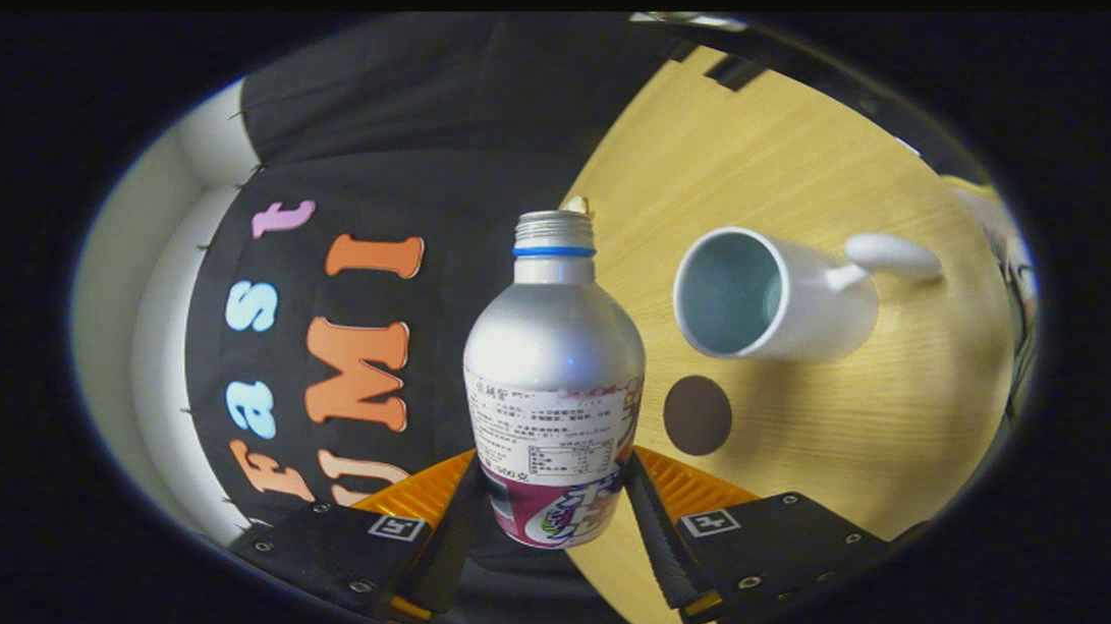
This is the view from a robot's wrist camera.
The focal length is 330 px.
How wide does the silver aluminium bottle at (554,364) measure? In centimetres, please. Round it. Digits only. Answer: 6
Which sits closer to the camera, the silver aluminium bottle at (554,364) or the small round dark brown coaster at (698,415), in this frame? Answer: silver aluminium bottle
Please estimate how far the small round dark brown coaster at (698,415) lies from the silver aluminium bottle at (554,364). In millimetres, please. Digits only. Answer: 174
